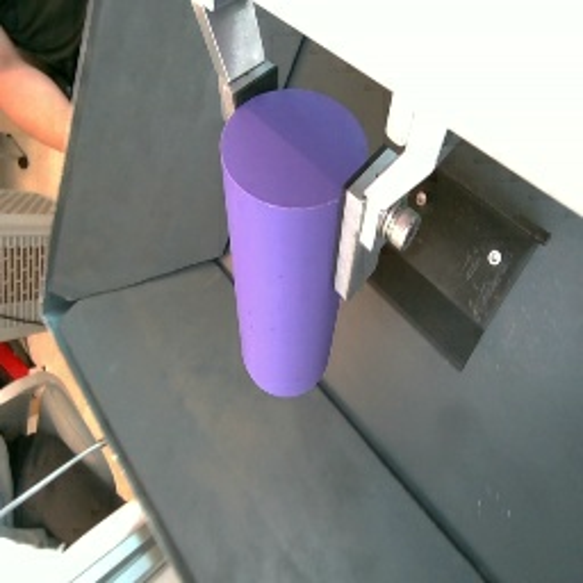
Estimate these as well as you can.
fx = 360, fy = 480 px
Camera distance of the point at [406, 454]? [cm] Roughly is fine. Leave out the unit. 38
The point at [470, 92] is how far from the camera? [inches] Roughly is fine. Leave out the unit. 3
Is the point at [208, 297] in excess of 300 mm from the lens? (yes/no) yes
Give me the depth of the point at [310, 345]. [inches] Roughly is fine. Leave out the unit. 6
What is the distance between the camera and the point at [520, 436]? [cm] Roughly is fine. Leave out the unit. 32
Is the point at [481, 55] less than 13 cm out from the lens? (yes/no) yes
